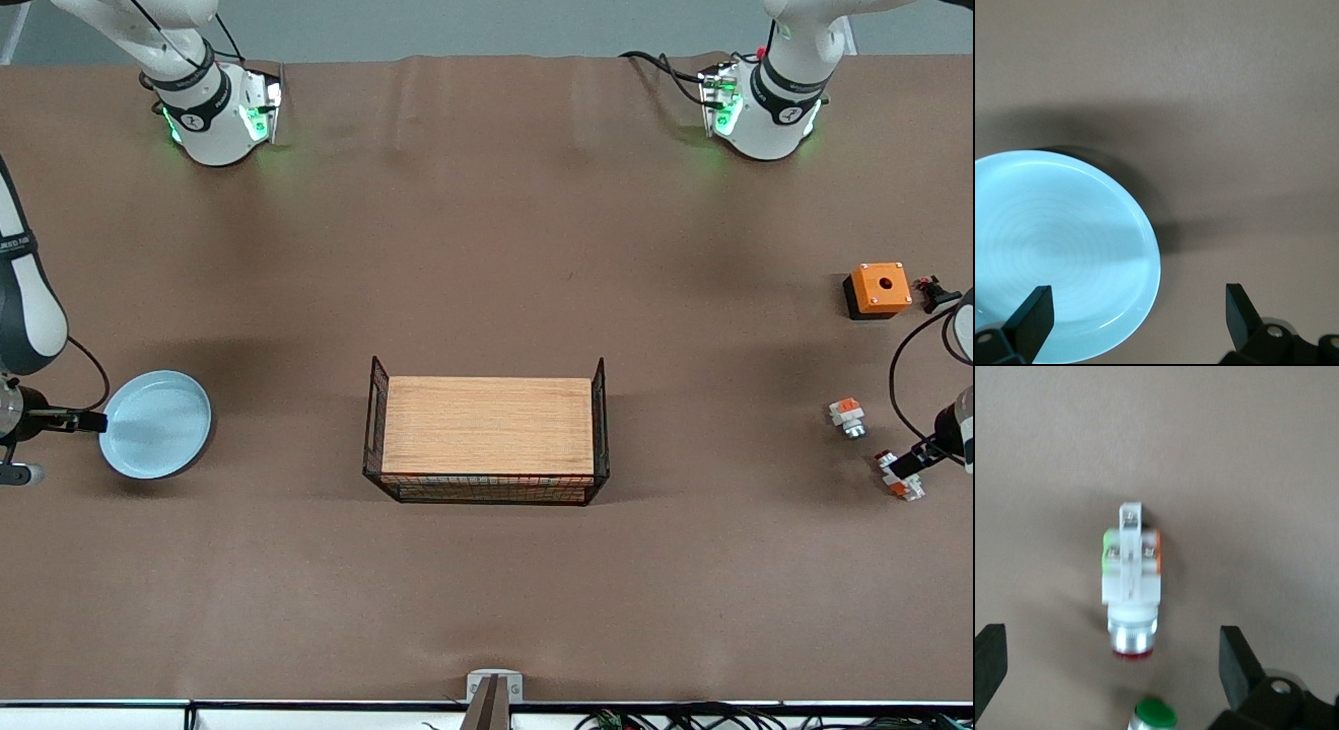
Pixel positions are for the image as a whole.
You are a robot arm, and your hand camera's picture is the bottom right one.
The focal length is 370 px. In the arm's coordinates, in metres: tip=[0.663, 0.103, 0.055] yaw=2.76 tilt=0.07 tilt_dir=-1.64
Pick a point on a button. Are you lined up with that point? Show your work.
Button: at (1130, 576)
Spot straight below the gripper: (1117, 623)
Gap right in the image ≈ 0.008 m
Gap up in the image ≈ 0.027 m
Image right, in the arm's axes = (cos(yaw), sin(yaw)) = (cos(2.76), sin(2.76)) = (-0.928, 0.372)
Image up, in the arm's axes = (-sin(yaw), cos(yaw)) = (-0.372, -0.928)
Move = gap right × image right + gap up × image up = 0.008 × (-0.928, 0.372) + 0.027 × (-0.372, -0.928) = (-0.017, -0.022) m
Target = tip + move = (0.663, 0.103) + (-0.017, -0.022) = (0.646, 0.081) m
Distance to move = √((-0.017)² + (-0.022)²) = 0.028 m
Lined up (within 0.02 m)? 0.028 ≥ 0.02, so no
